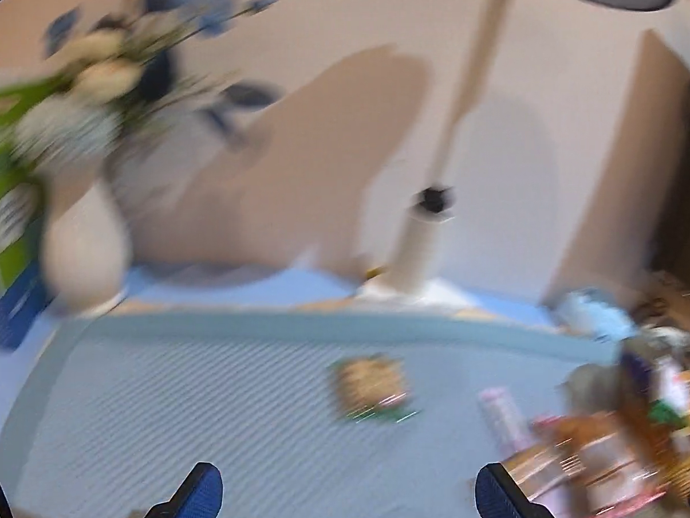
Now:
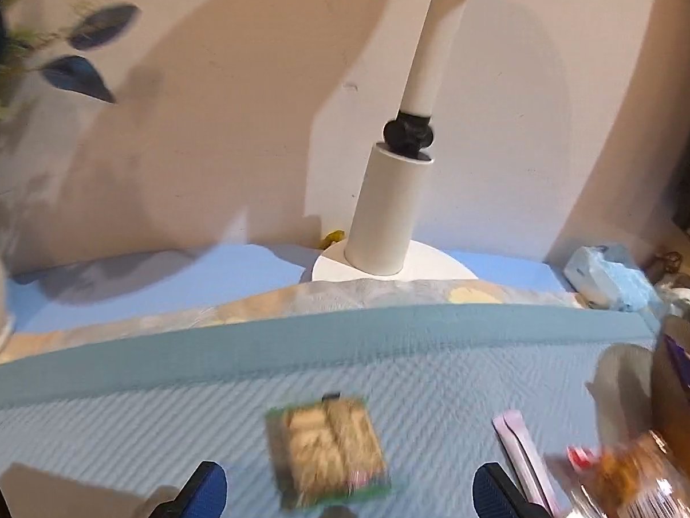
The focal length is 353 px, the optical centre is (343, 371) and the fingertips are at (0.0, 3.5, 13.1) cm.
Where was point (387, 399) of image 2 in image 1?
[411, 366]
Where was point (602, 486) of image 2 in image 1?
[565, 436]
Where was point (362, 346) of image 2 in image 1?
[396, 334]
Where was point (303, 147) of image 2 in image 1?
[359, 204]
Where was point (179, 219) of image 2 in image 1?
[265, 243]
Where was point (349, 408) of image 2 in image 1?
[387, 363]
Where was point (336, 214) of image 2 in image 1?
[376, 256]
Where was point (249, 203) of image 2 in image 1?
[316, 240]
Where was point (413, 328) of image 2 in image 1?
[433, 328]
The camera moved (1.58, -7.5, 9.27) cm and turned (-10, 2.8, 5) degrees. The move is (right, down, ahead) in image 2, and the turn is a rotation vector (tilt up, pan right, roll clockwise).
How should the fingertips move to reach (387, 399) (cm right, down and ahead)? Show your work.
Same point in image 1: (411, 366)
Lens distortion: small
With the camera's turn undone = (411, 366) rotated by (10, -2.8, -5) degrees = (391, 299)
Parallax in y = 299 - 399 = -100 px
Pixels from centre = 299 - 371 = -72 px
Depth = (focal length · move down - pixels from centre · move ahead) / parallax = (353 · (-7.5) - (-72) · 9.27) / (-100) = (-2647.5 - (-667.44)) / (-100) = -1980.06 / (-100) = 19.8 cm
Right of the camera = (x - centre x) · depth / focal length = (387 - 343) · 19.8 / 353 = 2.5 cm
Down from the camera = (y - centre y) · depth / focal length = (399 - 371) · 19.8 / 353 = 1.6 cm
Offset = (right, down, depth) - fingertips = (2.5, 1.6, 19.8) - (0.0, 3.5, 13.1) = (2.5, -1.9, 6.7) cm
Between the fingers? no
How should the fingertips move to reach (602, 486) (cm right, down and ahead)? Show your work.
Same point in image 1: (565, 436)
Lens distortion: too large to triangulate
Estimated depth ≈ 16.3 cm
Right of the camera ≈ 15.7 cm
Down from the camera ≈ 7.0 cm
Offset = (right, down, depth) - fingertips = (15.7, 7.0, 16.3) - (0.0, 3.5, 13.1) = (15.7, 3.5, 3.2) cm
Between the fingers? no
